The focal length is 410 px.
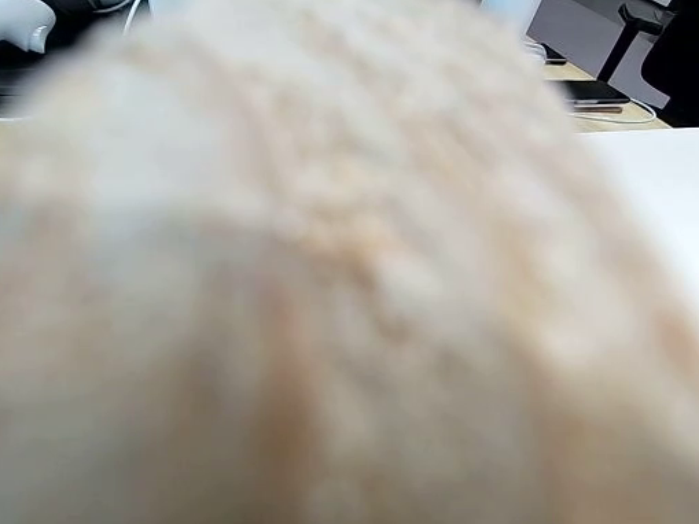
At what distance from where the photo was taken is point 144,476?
4.9cm

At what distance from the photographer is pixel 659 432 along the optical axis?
0.08m

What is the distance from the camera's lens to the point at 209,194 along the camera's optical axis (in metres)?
0.09

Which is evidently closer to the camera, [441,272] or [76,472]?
[76,472]

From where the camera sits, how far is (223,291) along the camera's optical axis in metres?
0.07

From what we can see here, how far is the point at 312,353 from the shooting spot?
0.07m

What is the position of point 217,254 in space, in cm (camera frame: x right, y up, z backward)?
(-2.3, 0.1, -7.4)

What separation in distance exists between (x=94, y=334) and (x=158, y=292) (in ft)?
0.03

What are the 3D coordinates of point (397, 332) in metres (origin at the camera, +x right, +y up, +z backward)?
(0.009, -0.013, -0.073)

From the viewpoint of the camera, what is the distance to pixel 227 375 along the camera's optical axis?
6.0 centimetres

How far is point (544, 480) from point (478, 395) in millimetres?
15

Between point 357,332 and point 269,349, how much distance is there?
0.050ft

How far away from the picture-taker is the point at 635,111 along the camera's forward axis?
0.65 metres

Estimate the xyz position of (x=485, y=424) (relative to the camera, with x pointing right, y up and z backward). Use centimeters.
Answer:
(2.2, -2.6, -6.6)

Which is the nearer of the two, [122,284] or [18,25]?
[122,284]

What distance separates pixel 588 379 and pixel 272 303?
0.216 ft

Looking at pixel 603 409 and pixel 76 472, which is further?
pixel 603 409

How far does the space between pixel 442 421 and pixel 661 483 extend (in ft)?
0.14

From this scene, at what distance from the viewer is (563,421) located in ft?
0.23

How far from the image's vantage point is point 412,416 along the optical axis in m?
0.06

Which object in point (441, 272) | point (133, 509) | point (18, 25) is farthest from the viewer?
point (18, 25)

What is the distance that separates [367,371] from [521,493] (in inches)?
1.11

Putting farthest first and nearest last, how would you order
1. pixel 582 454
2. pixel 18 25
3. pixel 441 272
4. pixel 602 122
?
1. pixel 602 122
2. pixel 18 25
3. pixel 441 272
4. pixel 582 454
